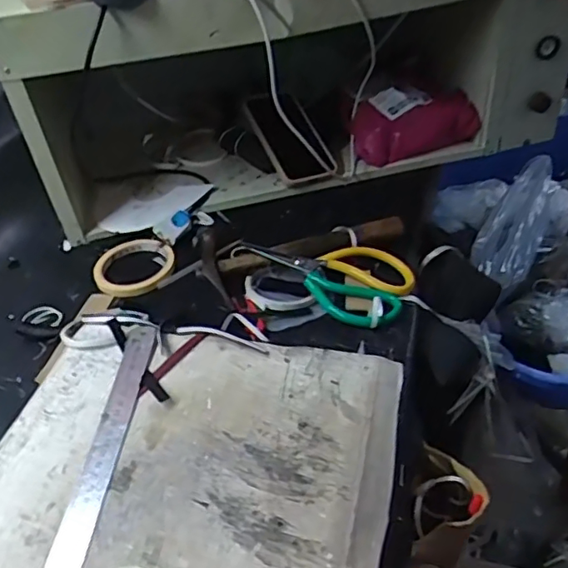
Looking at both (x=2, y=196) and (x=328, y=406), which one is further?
(x=2, y=196)

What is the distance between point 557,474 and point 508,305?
1.543ft

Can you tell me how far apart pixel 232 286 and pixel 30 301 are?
23.6 cm

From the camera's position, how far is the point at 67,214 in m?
0.72

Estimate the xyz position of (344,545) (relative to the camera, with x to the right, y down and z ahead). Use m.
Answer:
(0.041, 0.179, 0.403)

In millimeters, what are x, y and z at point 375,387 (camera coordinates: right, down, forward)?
(78, 88, 503)

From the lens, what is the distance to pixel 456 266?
2.236ft

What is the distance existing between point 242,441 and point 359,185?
43.3cm

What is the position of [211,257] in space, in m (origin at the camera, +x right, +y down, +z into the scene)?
(-0.081, -0.030, 0.666)

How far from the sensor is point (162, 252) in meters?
0.71

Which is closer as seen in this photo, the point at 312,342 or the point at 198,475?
the point at 198,475

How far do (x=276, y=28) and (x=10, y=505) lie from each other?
52.6 centimetres

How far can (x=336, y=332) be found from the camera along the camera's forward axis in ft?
1.94

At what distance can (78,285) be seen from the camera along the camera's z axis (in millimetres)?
682

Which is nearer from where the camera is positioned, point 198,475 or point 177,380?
point 198,475

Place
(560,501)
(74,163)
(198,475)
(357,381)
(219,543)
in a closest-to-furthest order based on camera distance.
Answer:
(219,543) → (198,475) → (357,381) → (74,163) → (560,501)

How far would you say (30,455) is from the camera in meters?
0.48

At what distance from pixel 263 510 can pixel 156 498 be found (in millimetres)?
83

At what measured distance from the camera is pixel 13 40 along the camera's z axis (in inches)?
23.01

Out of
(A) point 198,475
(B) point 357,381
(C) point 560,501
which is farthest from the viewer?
(C) point 560,501

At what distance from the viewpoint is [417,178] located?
2.699ft

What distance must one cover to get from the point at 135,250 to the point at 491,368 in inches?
17.19

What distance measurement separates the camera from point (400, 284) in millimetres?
633
